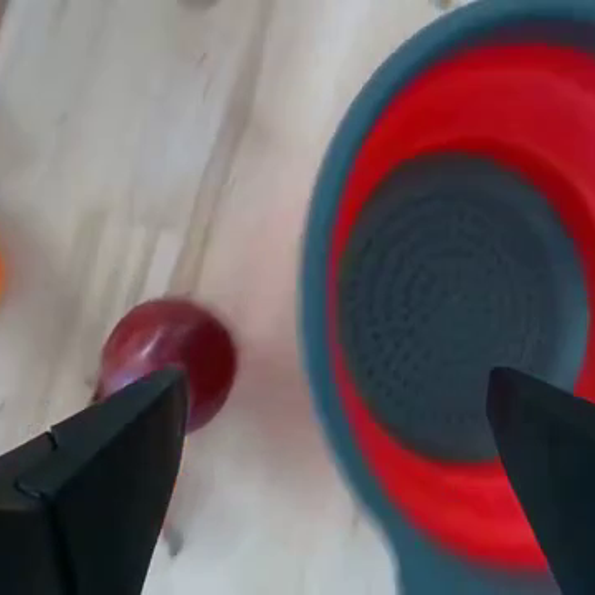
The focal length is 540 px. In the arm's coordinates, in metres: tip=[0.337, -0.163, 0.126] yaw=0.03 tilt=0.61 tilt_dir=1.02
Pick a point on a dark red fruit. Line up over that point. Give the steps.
Dark red fruit: at (172, 351)
Going straight down, the gripper lands at: (200, 387)
Offset right in the image: about -0.019 m
Offset up in the image: about 0.014 m
Image right, in the arm's axes = (cos(yaw), sin(yaw)) = (cos(0.03), sin(0.03)) = (1.000, 0.030)
Image up, in the arm's axes = (-sin(yaw), cos(yaw)) = (-0.030, 1.000)
Move = offset right * image right + offset up * image up = -0.019 * (1.000, 0.030) + 0.014 * (-0.030, 1.000) = (-0.019, 0.013) m
Target = tip + move = (0.337, -0.163) + (-0.019, 0.013) = (0.318, -0.150) m
Length of the move = sqrt((-0.019)^2 + 0.013^2) = 0.023 m
Lined up already (within 0.02 m)? 0.023 >= 0.02, so no
